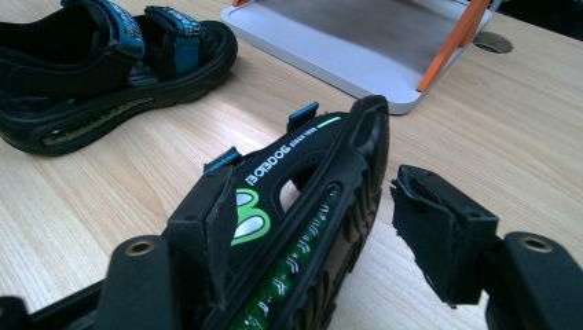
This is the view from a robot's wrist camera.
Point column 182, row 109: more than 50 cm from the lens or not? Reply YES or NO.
NO
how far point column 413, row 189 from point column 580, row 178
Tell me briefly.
I'd say 24.2 cm.
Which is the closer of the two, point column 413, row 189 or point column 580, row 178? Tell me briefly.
Point column 413, row 189 is closer.
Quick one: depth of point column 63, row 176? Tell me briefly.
Point column 63, row 176 sits about 21.0 cm away.
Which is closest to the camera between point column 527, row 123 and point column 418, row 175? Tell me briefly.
That would be point column 418, row 175.
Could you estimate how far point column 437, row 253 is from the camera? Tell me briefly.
Depth: 7.7 cm.
